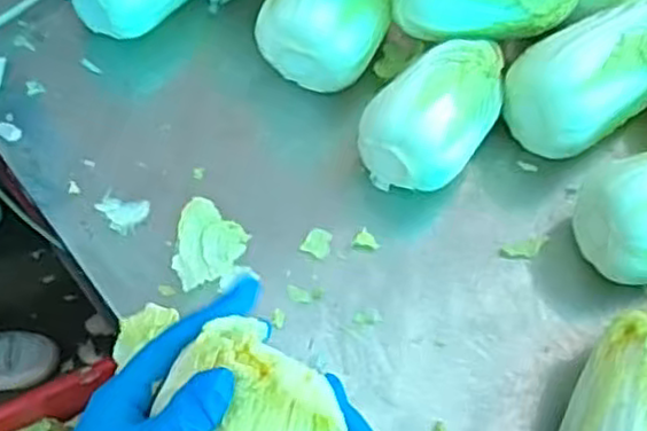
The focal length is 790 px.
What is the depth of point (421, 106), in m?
0.616
